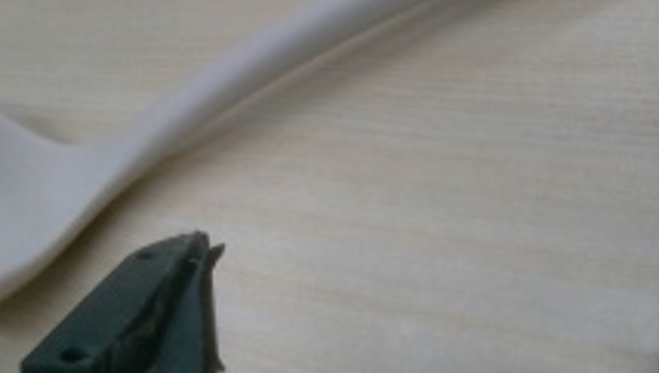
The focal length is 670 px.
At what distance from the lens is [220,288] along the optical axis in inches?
6.18

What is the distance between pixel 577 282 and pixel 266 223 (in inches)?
2.87

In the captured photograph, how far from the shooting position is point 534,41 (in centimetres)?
16.2

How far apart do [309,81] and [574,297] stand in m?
0.09

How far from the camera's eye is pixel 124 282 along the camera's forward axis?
83 mm

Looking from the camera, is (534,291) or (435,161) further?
(435,161)

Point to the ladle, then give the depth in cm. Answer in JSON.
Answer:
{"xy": [189, 115], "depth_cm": 17.9}

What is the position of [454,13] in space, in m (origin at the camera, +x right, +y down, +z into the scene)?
(0.033, -0.045, 0.176)

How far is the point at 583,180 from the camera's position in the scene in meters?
0.14

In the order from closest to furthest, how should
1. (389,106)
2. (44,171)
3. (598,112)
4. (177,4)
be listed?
(598,112)
(389,106)
(44,171)
(177,4)

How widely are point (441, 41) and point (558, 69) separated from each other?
0.03 metres

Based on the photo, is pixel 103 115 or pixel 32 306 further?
pixel 103 115

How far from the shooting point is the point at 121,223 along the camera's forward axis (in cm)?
17.9

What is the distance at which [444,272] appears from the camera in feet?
0.45

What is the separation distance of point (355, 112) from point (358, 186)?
0.073 ft

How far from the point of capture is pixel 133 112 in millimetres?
202

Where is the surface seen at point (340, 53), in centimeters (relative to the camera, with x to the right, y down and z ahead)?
(0.3, -3.5, 18.3)

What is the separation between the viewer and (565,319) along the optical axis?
0.406ft
